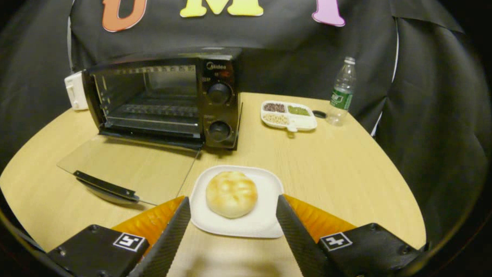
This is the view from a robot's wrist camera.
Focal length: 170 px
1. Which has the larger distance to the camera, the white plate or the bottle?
The bottle is further away.
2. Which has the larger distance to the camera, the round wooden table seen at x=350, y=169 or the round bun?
The round wooden table is further away.
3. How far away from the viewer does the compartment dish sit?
Looks like 18.3in.
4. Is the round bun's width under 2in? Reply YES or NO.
NO.
